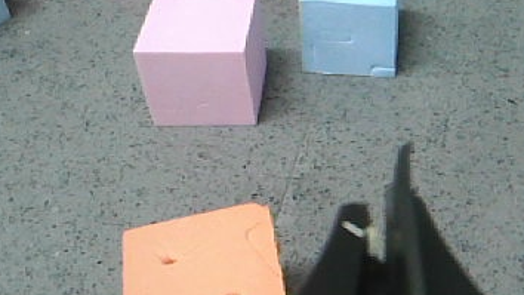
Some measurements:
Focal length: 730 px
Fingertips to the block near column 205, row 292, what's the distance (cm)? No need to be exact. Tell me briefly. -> Distance is 20 cm.
